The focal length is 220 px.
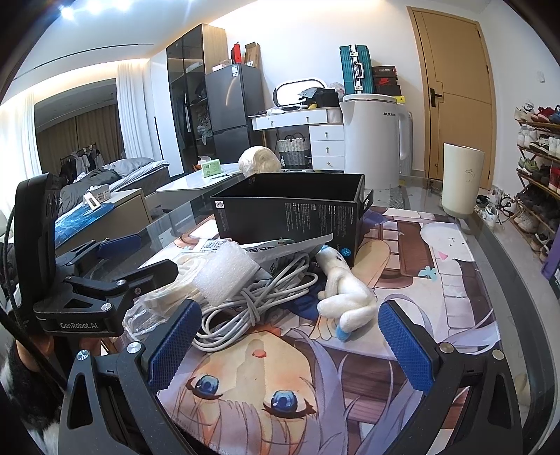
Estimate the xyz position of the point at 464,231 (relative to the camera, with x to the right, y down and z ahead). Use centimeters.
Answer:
(27.6, -1.7, 25.9)

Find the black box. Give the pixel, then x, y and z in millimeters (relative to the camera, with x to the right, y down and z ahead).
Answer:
(291, 210), at (1, -33, 218)

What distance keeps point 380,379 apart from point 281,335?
8.4cm

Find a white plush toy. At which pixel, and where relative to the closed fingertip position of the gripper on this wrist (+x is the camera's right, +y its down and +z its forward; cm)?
(345, 291), offset (4.0, 0.0, 2.7)

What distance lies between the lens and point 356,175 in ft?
0.921

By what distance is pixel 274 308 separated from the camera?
18.6 centimetres

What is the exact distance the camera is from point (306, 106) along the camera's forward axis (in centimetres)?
182.2

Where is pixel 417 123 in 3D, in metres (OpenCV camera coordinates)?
(1.356, -1.277, 1.748)

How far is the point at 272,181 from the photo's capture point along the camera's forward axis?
1.090 ft

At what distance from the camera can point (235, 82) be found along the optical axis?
1.807 metres

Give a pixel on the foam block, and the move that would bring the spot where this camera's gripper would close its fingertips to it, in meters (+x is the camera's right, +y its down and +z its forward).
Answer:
(228,277), offset (-0.038, -0.016, -0.006)

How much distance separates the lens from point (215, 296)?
0.395 ft

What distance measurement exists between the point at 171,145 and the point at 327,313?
11.428 ft

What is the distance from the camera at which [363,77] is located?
1421 mm

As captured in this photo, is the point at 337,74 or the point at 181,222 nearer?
the point at 181,222

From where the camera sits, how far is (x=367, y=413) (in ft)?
0.313

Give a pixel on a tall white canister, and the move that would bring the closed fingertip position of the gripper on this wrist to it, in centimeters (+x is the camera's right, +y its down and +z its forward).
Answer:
(462, 182), offset (29.1, -13.8, 13.8)

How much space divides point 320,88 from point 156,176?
180.7 centimetres

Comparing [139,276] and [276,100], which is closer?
[139,276]

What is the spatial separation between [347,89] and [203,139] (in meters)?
1.911

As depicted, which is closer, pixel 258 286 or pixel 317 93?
pixel 258 286
